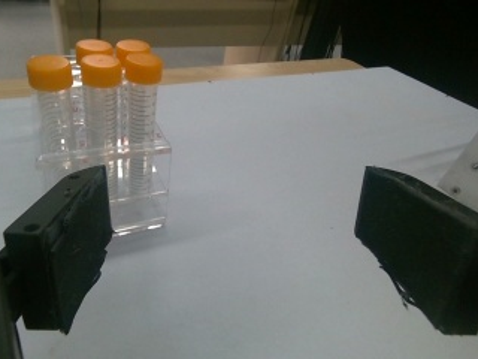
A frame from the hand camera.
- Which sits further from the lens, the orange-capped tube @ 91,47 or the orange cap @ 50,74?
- the orange-capped tube
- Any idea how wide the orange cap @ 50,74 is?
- 2.0 cm
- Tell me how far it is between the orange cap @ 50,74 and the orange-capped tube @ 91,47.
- 3.8 cm
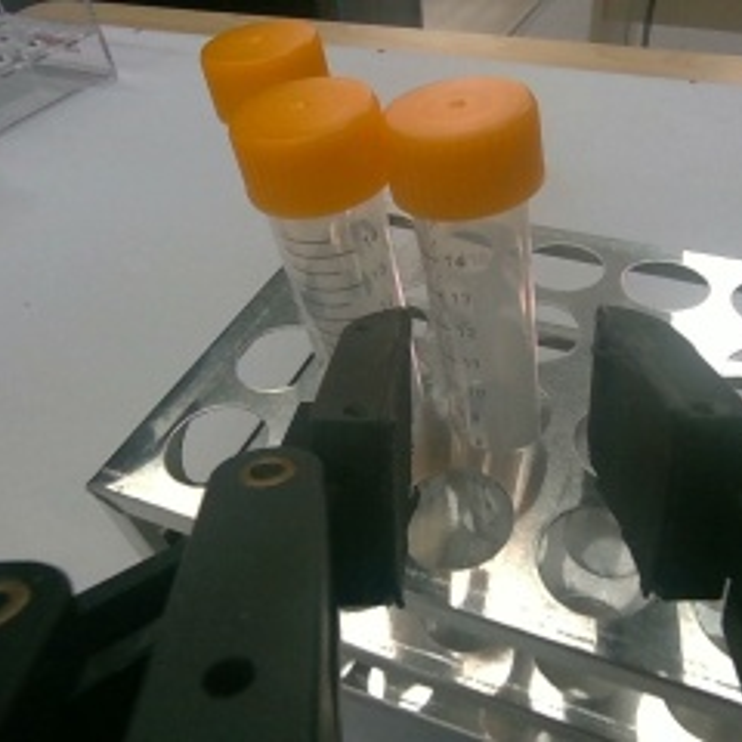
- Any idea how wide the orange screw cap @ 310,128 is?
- 2.0 cm
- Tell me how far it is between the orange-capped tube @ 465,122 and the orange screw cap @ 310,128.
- 2.0 cm
